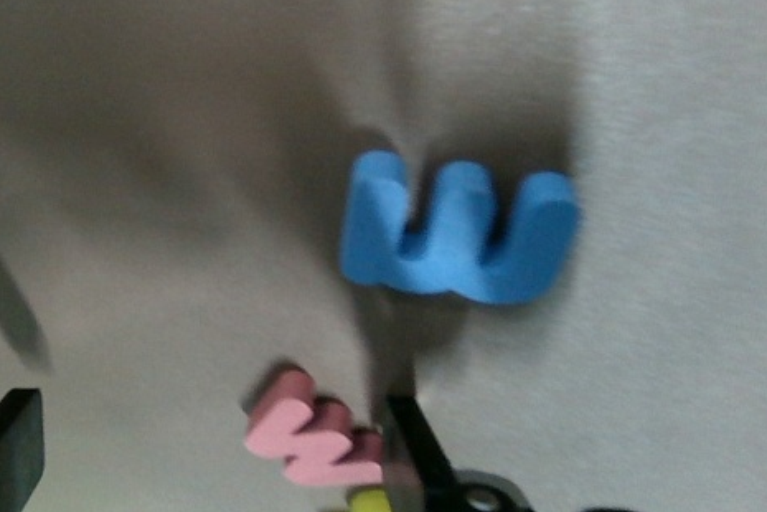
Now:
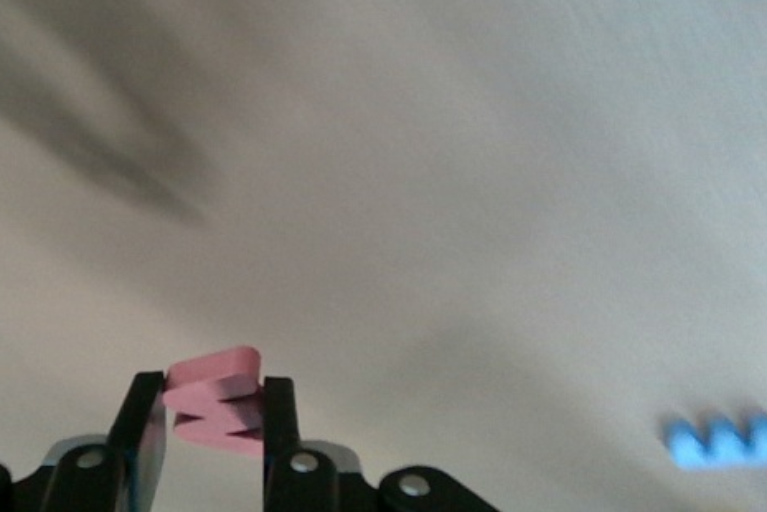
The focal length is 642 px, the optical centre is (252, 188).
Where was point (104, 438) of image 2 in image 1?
on the gripper
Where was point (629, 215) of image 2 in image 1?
out of view
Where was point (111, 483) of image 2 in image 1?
on the gripper
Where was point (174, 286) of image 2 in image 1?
out of view
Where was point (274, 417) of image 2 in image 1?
on the gripper
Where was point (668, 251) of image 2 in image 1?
out of view
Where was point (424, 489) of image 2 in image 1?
on the gripper
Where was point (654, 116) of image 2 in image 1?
out of view
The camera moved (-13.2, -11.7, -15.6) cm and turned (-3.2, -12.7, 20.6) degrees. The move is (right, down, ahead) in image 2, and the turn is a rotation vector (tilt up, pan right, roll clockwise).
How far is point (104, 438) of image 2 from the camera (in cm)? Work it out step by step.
Match in image 1: it moves with the camera, so can't triangulate
Depth ≈ 12.9 cm
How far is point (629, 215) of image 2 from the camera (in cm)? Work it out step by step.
Match in image 1: out of view, so can't triangulate
Depth ≈ 18.6 cm
